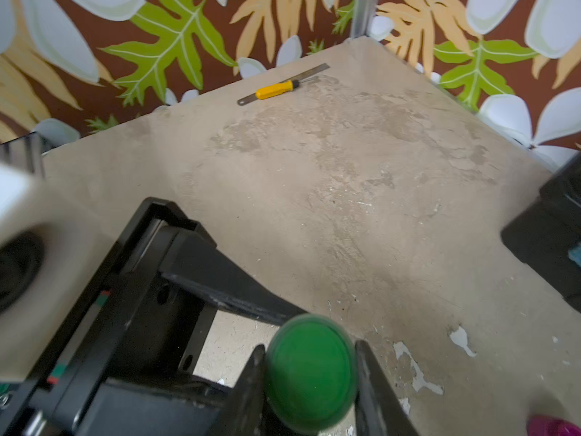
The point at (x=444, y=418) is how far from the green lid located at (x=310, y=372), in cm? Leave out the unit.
26.0
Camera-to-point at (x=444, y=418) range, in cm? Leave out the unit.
23.9
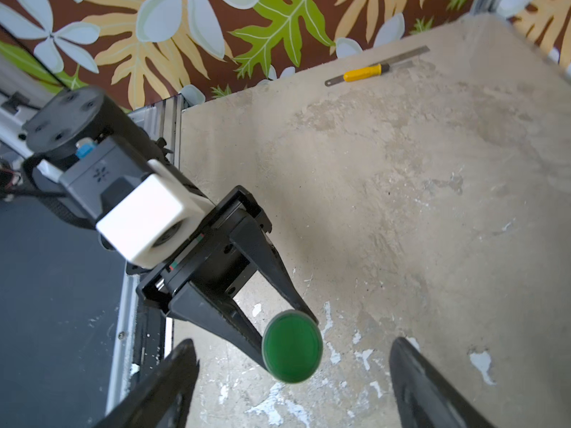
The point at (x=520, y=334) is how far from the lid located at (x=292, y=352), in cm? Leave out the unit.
30.9
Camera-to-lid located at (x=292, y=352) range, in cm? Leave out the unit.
12.8
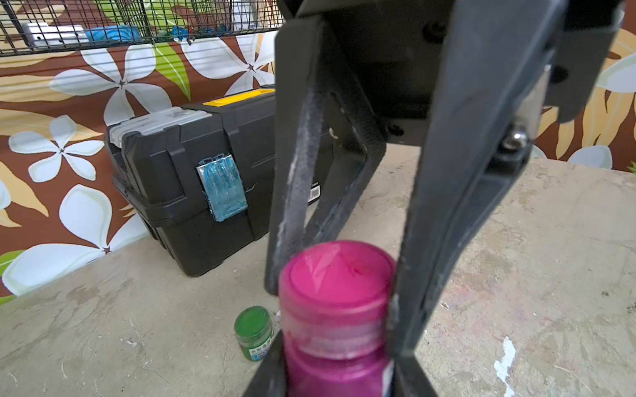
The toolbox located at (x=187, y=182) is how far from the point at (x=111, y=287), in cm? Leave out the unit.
20.1
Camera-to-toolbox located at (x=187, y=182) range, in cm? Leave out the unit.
34.0
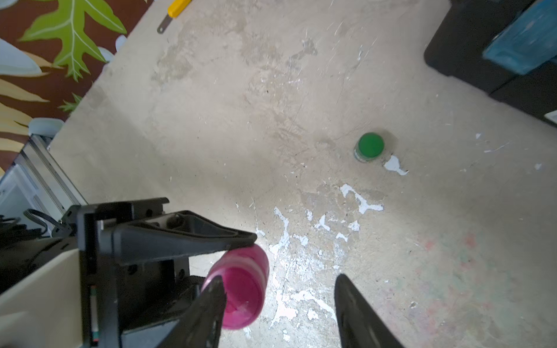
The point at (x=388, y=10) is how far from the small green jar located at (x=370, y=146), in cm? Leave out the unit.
22.8
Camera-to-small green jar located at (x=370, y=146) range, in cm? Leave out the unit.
25.6
